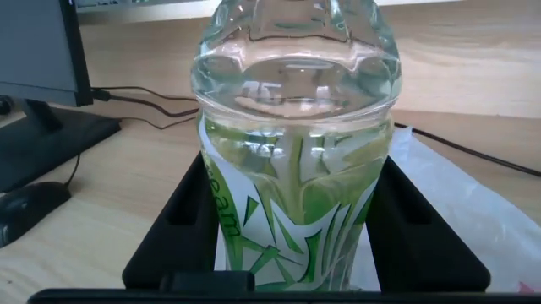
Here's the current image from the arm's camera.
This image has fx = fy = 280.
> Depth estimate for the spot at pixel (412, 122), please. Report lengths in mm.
Maybe 360 millimeters.
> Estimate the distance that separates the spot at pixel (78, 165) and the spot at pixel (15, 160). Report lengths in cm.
Roughly 9.4 centimeters in a straight line.
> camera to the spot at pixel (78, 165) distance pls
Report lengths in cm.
Depth: 35.1 centimeters.
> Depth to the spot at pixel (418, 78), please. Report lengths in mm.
About 359 millimeters from the camera.
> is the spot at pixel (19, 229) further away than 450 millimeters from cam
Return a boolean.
False
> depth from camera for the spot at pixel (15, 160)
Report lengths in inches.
Its depth is about 14.3 inches.
